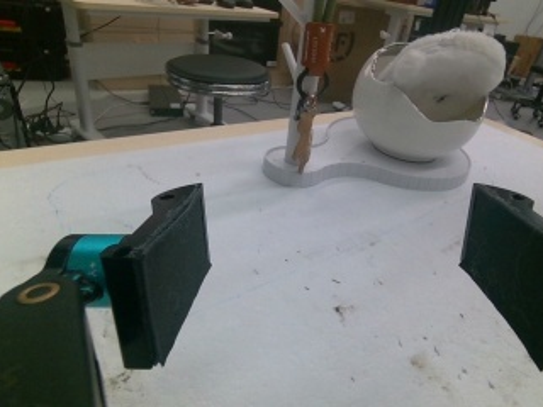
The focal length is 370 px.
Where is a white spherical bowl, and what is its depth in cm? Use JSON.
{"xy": [419, 109], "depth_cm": 36.1}
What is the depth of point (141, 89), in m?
2.244
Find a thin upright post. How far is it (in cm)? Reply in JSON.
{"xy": [292, 133], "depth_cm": 33.0}
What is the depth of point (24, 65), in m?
2.069
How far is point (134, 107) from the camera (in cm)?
204.2
